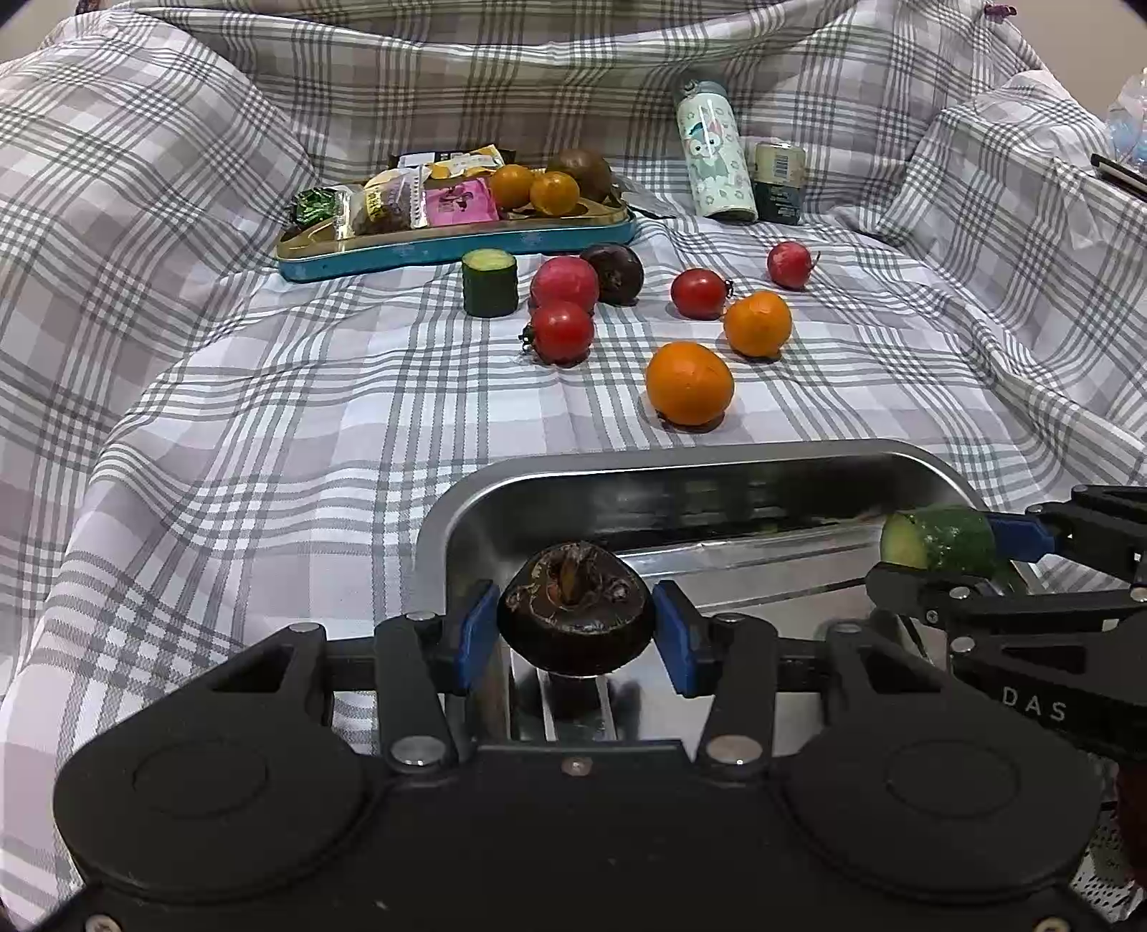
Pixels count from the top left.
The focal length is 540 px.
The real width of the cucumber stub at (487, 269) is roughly 0.033 meters.
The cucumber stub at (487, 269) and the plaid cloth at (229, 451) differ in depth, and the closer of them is the plaid cloth.
